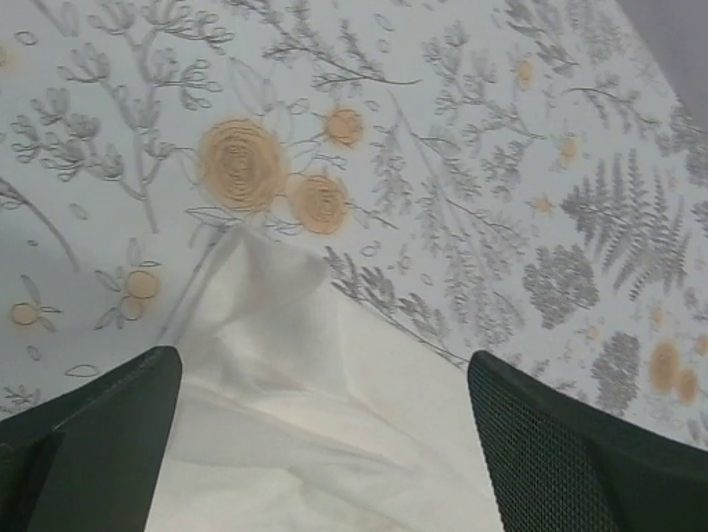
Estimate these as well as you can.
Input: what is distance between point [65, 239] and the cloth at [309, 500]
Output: 6.2 in.
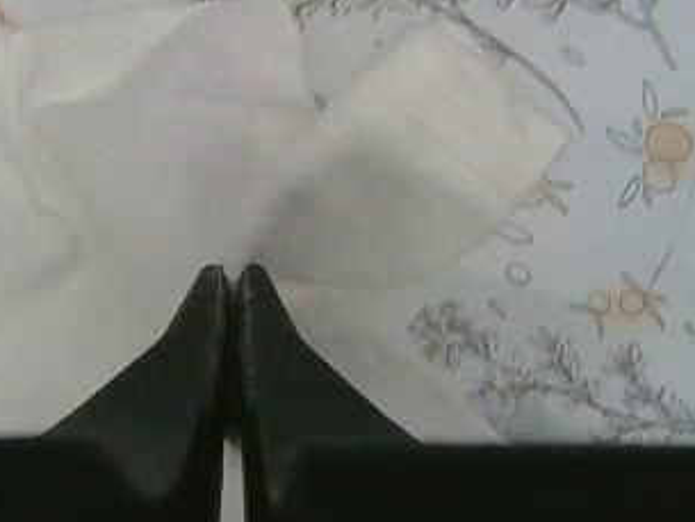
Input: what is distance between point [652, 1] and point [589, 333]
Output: 3.8 in.
